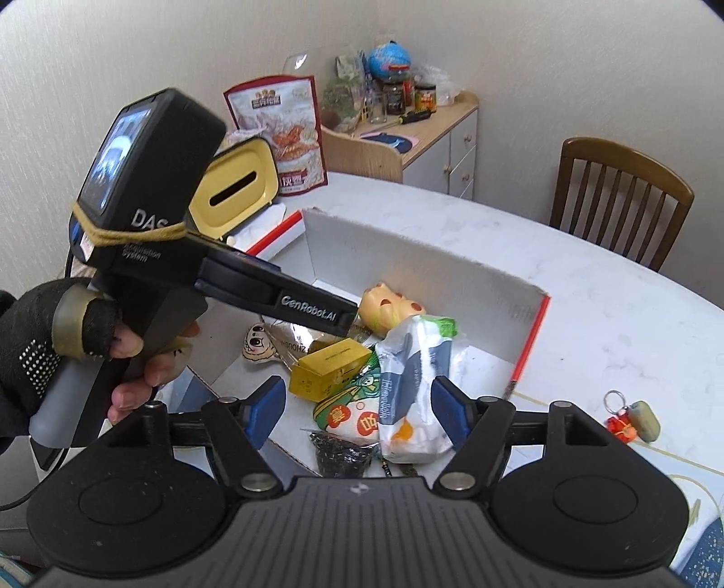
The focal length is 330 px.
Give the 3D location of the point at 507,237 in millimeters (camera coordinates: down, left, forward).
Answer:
(-96, -227, 464)

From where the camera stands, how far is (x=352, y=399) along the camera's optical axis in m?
0.276

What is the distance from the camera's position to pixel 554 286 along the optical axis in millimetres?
389

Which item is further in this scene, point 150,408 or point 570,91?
point 570,91

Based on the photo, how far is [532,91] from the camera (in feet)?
2.578

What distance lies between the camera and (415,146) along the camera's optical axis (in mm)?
660

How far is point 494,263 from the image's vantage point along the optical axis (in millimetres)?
430

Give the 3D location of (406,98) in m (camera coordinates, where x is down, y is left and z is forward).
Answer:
(-0.576, -0.141, 0.825)

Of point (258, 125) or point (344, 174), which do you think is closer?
point (258, 125)

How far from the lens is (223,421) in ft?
0.248

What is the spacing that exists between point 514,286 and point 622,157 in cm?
84.0

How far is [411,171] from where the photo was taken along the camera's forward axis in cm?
64.4

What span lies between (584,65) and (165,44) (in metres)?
1.061

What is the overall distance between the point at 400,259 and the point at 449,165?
2.075ft

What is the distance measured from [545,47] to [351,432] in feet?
3.589

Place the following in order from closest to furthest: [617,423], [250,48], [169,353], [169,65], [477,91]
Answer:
[169,353], [617,423], [169,65], [250,48], [477,91]

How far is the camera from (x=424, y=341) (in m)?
0.257
